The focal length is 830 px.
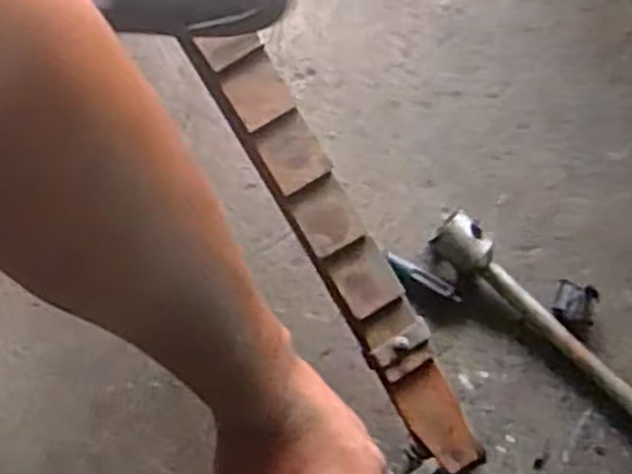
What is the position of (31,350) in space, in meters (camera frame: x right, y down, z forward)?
(-0.345, 0.138, 0.976)

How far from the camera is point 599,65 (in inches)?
44.61

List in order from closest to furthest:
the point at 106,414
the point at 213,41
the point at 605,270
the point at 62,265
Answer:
the point at 62,265 < the point at 213,41 < the point at 106,414 < the point at 605,270

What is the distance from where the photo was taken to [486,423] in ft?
3.354

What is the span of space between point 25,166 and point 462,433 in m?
0.750

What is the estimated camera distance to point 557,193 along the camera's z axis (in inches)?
42.89

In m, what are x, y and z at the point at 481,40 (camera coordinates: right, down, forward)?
(0.212, -0.256, 1.121)

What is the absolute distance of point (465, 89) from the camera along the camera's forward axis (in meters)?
1.104

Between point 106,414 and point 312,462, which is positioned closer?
point 312,462

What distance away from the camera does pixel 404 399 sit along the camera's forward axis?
0.937 meters

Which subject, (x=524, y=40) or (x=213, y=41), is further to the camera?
(x=524, y=40)

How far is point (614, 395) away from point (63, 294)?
83.1cm

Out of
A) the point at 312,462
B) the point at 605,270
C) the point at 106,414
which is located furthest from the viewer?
the point at 605,270

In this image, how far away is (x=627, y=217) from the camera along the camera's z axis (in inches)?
43.29

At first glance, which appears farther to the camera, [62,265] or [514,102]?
[514,102]

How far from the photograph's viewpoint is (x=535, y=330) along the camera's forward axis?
1032mm

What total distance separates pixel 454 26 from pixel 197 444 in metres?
0.629

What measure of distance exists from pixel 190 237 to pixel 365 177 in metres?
0.750

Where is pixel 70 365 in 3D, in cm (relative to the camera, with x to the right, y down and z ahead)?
(-29.6, 15.6, 97.9)

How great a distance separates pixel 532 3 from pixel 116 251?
95.6 cm

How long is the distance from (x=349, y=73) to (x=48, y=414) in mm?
574

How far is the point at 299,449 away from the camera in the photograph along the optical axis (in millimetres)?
455

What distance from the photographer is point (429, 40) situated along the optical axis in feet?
3.649
